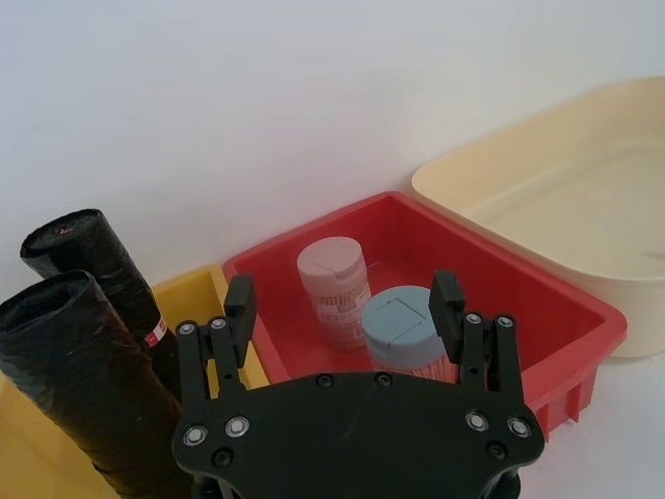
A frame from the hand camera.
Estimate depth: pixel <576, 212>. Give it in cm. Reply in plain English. Along the camera's viewing axis, pixel <576, 212> is 41.1 centimetres out.
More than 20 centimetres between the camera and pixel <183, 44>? yep
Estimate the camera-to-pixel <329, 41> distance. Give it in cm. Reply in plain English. The range from the camera to pixel <329, 41> is 33.8 centimetres.
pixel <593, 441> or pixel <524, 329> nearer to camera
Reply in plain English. Comparing pixel <593, 441> and pixel <524, 329>, the smaller distance from the camera belongs to pixel <593, 441>.
